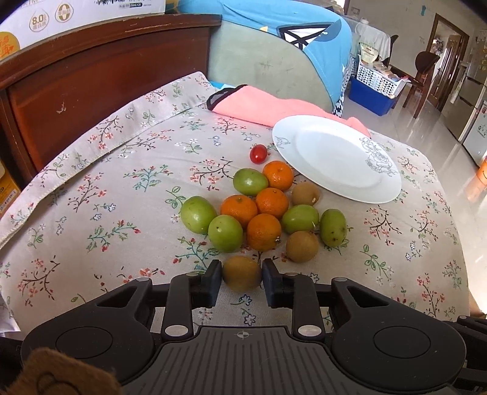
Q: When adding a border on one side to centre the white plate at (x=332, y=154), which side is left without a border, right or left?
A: Left.
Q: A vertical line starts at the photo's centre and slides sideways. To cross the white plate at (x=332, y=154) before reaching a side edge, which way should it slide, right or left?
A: Right.
